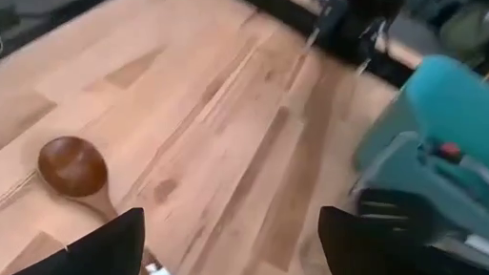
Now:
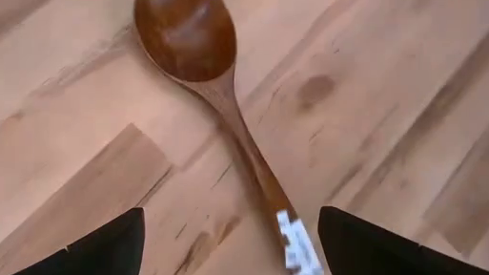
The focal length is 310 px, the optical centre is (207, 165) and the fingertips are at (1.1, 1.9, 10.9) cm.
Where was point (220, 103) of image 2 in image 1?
[101, 206]
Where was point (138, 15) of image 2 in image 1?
[41, 164]
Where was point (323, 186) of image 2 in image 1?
[181, 245]
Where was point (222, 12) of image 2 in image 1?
[94, 154]
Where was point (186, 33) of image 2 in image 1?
[72, 169]
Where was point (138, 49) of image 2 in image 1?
[43, 184]
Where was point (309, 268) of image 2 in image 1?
out of view
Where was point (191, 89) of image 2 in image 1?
[80, 201]
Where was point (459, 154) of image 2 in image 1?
[264, 208]
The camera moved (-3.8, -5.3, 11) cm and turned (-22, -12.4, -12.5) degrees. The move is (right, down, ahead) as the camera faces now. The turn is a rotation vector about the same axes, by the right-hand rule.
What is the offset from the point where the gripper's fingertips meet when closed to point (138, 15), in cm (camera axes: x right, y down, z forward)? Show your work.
Match in image 1: (41, 164)
Lens distortion: small, but the point shifts too little to triangulate reliably
Depth by eye ≈ 17.4 cm
Right of the camera = (x - centre x) · depth / focal length = (138 - 207) · 17.4 / 310 = -3.9 cm
Down from the camera = (y - centre y) · depth / focal length = (15 - 165) · 17.4 / 310 = -8.4 cm
Offset = (right, down, depth) - fingertips = (-3.9, -8.4, 17.4) - (1.1, 1.9, 10.9) = (-5.0, -10.3, 6.5) cm
Between the fingers? no
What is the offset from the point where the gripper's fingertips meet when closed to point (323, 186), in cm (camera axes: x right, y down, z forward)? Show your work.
Match in image 1: (181, 245)
Lens distortion: small
Without the rotation = (181, 245) rotated by (22, 12.4, 12.5) degrees = (245, 125)
Shift in x = 245 - 323 = -78 px
Pixels from centre = 245 - 207 = 38 px
Depth = (focal length · move right - pixels from centre · move ahead) / shift = (310 · (-3.8) - 38 · 11) / (-78) = (-1178 - 418) / (-78) = -1596 / (-78) = 20.5 cm
Right of the camera = (x - centre x) · depth / focal length = (323 - 207) · 20.5 / 310 = 7.7 cm
Down from the camera = (y - centre y) · depth / focal length = (186 - 165) · 20.5 / 310 = 1.4 cm
Offset = (right, down, depth) - fingertips = (7.7, 1.4, 20.5) - (1.1, 1.9, 10.9) = (6.6, -0.5, 9.6) cm
Between the fingers? no
